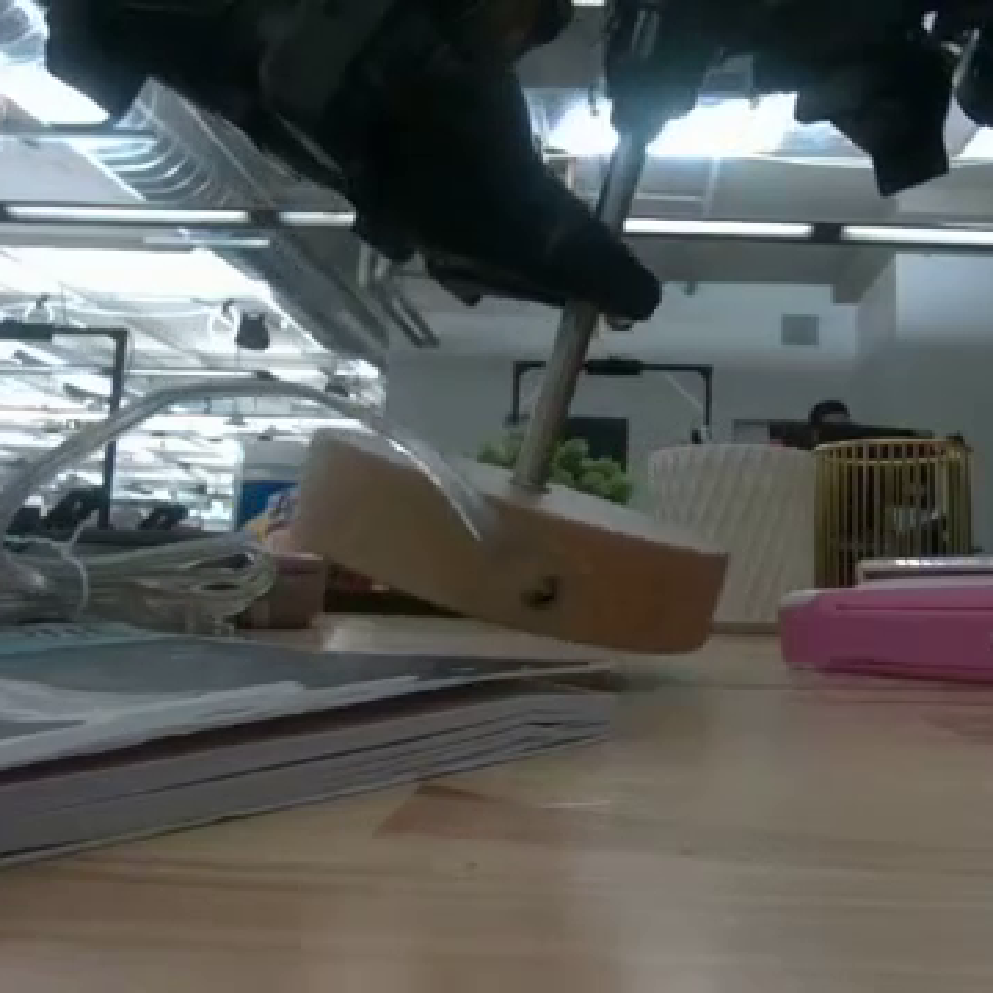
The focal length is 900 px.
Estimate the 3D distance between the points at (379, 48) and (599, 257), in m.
0.096
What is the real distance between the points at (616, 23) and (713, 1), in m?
0.073
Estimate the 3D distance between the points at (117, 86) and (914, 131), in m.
0.340
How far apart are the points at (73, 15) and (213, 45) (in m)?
0.054
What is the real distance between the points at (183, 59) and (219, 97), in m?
0.015
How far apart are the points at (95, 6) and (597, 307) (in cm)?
18.9
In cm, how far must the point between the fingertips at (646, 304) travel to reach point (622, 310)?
1.1
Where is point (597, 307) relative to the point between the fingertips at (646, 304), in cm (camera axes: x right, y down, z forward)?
-1.7, 0.0, 0.6
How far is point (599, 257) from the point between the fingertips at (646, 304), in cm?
2.4
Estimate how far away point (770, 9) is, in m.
0.376
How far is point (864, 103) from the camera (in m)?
0.393
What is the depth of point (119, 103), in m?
0.324
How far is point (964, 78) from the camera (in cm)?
44.2
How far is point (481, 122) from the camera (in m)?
0.261
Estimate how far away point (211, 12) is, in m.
0.279
